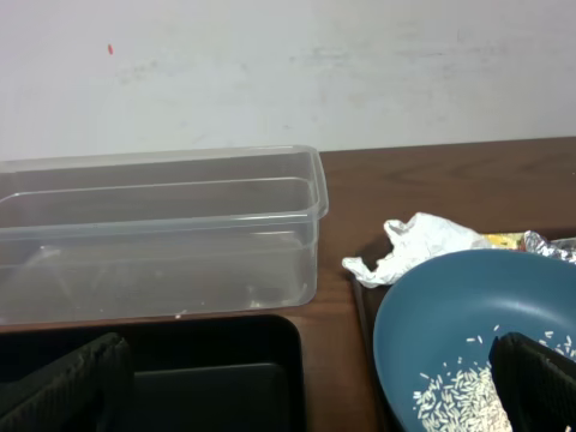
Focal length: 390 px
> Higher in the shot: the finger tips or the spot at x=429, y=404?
the finger tips
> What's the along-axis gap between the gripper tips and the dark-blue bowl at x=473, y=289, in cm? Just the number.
18
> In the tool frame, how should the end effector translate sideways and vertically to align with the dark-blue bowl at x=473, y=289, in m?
right: 0.13 and down: 0.12
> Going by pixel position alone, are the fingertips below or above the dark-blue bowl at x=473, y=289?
below
